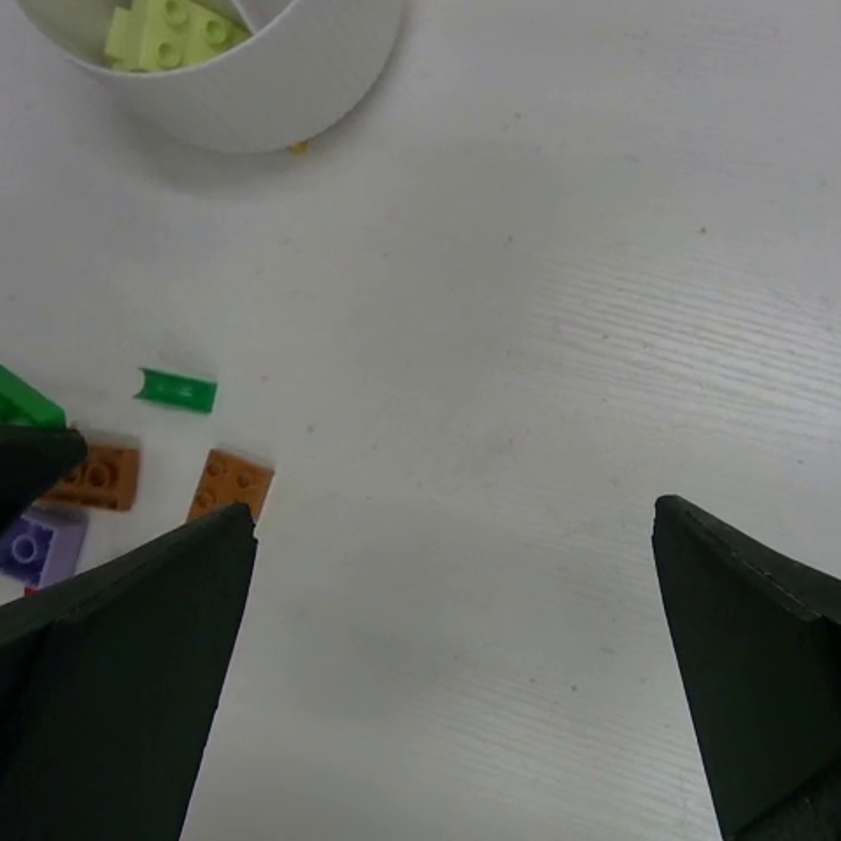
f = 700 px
Looking down the gripper's axis, how far ahead of the tips is the lime-yellow lego at (155, 34)? A rough figure will do.
Approximately 8 in.
Tell me the gap between the fingertips and the purple lego at (35, 552). A rough figure will do.
My estimate: 11 in.
Left or right: where is the lime-yellow lego at (155, 34) relative to the jaws?
Left, judging by the image.
